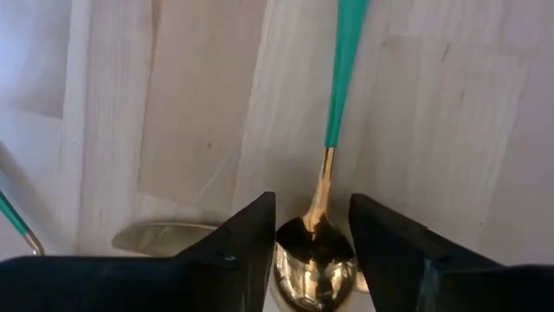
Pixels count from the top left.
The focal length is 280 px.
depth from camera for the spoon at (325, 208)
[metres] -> The depth is 0.110 metres.
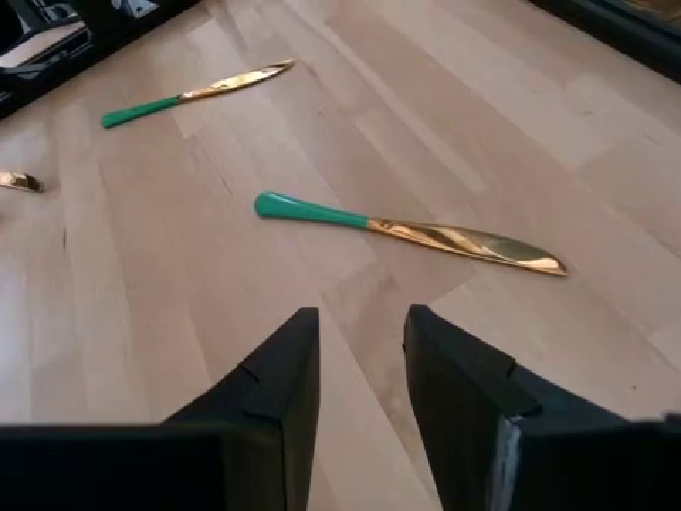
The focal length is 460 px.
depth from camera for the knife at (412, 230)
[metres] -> The depth is 0.321 metres.
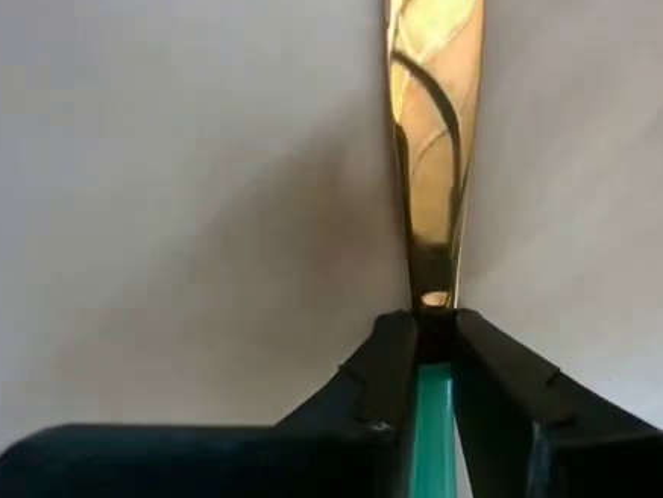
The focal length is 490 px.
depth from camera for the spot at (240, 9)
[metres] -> The depth is 0.104 metres.
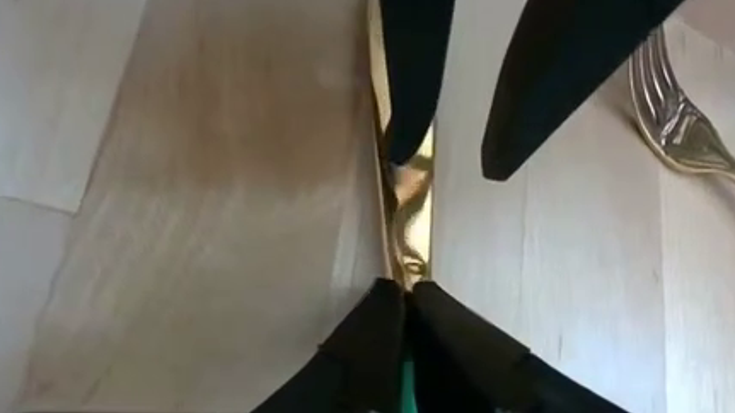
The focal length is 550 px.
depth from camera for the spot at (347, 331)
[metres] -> The depth is 0.080 metres.
